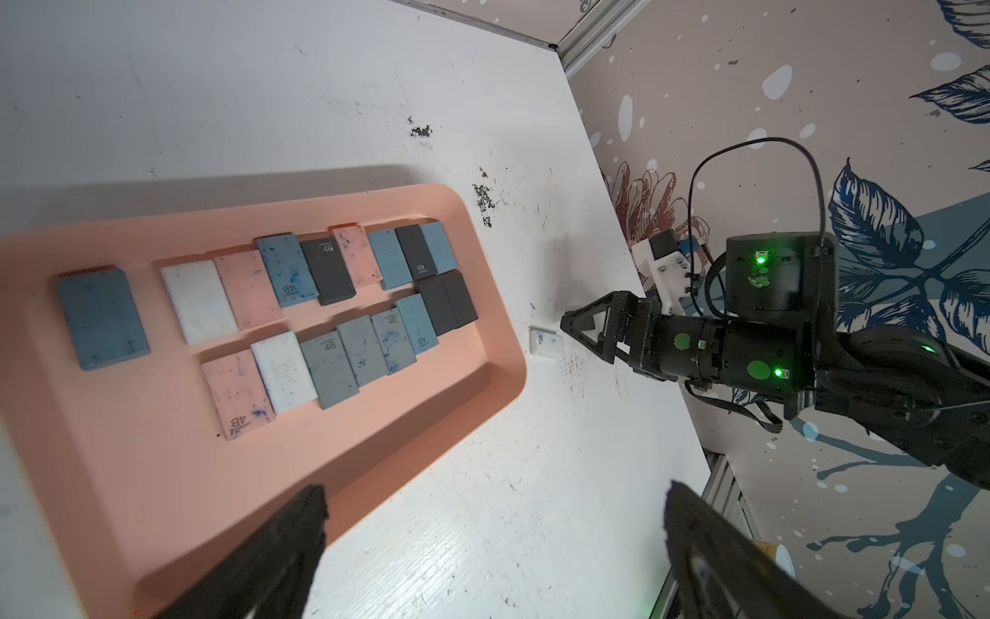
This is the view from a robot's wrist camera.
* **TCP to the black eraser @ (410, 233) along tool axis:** 234 mm.
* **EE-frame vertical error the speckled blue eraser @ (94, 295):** 11 mm up.
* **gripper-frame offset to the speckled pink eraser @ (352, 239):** 109 mm to the left; 7 mm up; 200 mm forward.
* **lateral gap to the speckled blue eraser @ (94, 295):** 203 mm to the left.
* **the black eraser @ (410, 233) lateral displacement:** 71 mm to the left.
